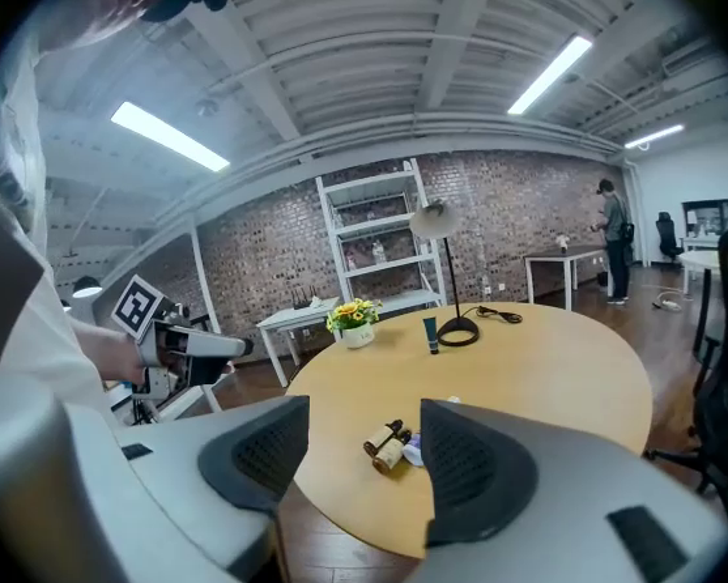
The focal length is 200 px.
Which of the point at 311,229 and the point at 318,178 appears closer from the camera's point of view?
the point at 318,178

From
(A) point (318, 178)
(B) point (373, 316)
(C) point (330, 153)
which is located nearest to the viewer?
(B) point (373, 316)

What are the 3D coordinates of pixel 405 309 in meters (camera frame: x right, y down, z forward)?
(0.552, 0.231, 2.551)

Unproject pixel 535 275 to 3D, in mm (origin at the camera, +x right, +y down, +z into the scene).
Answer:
(2614, -280, 2433)

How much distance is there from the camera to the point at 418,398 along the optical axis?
38.5cm

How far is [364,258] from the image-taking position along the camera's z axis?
2.538 metres

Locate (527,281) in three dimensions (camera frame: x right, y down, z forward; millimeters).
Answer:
(2455, -174, 2447)

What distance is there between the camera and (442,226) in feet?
1.826

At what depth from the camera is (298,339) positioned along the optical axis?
8.890ft

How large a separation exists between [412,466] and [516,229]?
3.271 m

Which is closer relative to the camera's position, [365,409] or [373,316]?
[365,409]

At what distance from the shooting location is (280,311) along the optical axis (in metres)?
2.447

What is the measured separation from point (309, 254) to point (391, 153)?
69.22 inches

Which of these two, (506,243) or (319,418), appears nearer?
(319,418)

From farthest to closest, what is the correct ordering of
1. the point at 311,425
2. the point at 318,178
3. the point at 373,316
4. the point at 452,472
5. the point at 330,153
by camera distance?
the point at 330,153 > the point at 318,178 > the point at 373,316 > the point at 311,425 > the point at 452,472

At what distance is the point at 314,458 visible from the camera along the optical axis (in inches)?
11.00

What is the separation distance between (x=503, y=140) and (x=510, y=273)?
6.801 ft

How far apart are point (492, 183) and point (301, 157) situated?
2.647 metres

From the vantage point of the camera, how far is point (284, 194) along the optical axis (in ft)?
8.208

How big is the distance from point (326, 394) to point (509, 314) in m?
0.683

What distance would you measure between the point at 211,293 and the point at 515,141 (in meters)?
5.384

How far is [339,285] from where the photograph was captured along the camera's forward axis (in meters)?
2.594

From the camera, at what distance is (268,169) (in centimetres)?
215.7
